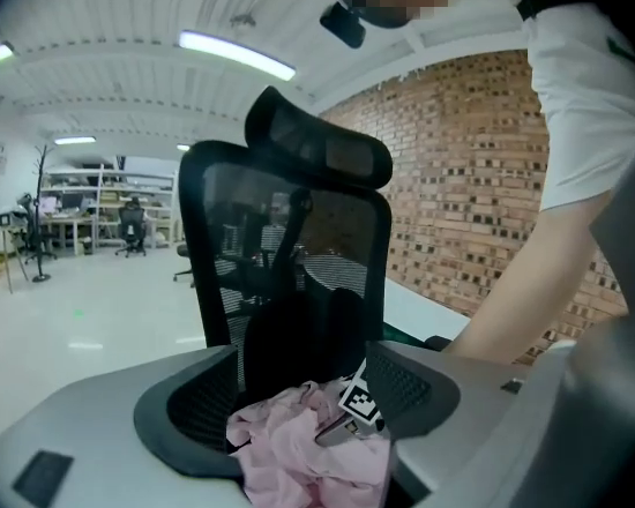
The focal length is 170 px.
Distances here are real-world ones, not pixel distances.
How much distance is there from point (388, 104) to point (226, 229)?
1864 mm

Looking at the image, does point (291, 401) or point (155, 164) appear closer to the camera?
point (291, 401)

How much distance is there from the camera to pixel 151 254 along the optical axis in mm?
2704

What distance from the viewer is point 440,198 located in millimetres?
1051

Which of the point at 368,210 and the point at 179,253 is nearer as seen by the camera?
the point at 368,210

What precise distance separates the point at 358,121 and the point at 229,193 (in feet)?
6.202

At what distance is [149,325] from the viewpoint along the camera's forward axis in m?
1.029

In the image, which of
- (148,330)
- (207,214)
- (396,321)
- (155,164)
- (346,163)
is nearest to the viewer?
(207,214)

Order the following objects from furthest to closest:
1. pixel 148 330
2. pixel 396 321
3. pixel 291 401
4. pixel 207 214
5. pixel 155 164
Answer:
pixel 155 164
pixel 148 330
pixel 396 321
pixel 291 401
pixel 207 214

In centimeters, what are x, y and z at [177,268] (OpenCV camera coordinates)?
(-230.3, 23.3, 235.9)

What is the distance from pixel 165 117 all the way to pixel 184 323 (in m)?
3.859

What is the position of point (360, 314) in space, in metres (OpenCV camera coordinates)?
(0.107, 0.148, 0.411)

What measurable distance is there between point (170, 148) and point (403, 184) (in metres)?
5.328

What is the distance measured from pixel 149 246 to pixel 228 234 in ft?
15.690

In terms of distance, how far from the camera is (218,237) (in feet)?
0.818

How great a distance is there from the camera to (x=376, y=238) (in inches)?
17.93

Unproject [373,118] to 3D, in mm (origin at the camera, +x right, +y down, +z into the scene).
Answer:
(556, -1296, 1409)

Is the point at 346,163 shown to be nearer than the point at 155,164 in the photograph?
Yes

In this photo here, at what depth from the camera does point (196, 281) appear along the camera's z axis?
22.8 centimetres

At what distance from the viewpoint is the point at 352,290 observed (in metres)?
0.404

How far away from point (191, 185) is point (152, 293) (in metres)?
2.160

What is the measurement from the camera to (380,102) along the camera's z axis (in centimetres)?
133.5

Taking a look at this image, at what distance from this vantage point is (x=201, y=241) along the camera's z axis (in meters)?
0.233
